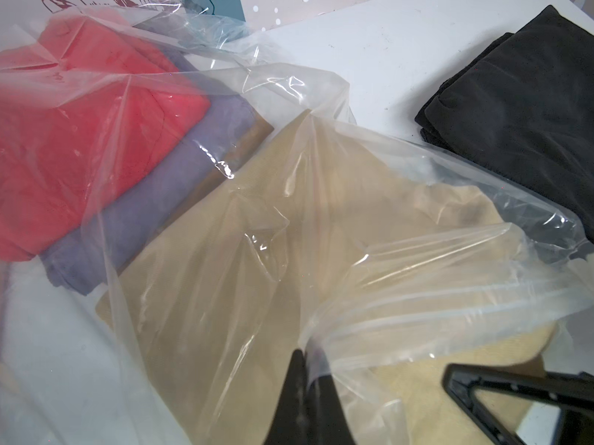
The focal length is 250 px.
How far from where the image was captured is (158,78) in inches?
9.89

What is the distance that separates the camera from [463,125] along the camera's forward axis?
268 millimetres

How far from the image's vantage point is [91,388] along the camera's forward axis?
251 mm

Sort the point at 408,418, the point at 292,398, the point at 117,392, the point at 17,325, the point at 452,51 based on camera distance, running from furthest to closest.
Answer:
the point at 452,51 → the point at 17,325 → the point at 117,392 → the point at 408,418 → the point at 292,398

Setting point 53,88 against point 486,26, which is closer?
point 53,88

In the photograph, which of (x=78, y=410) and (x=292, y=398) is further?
(x=78, y=410)

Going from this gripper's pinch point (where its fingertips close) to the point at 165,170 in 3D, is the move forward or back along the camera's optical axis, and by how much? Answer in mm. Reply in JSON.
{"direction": "forward", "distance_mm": 156}

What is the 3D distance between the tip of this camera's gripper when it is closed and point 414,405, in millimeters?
143

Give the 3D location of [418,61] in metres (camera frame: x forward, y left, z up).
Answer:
(0.379, -0.190, 0.235)

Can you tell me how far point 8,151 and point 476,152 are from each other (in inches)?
17.55

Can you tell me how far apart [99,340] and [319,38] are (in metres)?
0.484

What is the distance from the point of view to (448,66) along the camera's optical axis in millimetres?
373

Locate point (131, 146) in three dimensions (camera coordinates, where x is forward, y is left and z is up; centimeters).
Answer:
(24.1, 15.6, 6.8)

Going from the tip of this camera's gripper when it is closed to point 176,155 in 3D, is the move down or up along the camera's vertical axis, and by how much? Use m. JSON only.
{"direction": "up", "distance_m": 0.112}

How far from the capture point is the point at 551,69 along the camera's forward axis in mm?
280

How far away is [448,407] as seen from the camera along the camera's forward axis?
0.180 meters

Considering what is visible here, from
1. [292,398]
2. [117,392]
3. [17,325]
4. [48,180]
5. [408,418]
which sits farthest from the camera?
[17,325]

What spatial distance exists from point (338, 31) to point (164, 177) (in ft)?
1.184

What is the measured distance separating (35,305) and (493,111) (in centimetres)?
54.1

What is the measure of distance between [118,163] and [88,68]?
101 millimetres

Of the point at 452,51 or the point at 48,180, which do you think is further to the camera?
the point at 452,51

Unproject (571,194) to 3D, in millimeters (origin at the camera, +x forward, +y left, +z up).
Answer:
(232, -267, 26)

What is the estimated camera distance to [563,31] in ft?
0.938

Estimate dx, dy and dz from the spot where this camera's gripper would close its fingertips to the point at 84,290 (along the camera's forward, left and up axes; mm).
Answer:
(142, 199, -10)

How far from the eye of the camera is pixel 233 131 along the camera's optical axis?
271mm

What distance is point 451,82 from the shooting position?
0.291 m

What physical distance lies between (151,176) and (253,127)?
116 mm
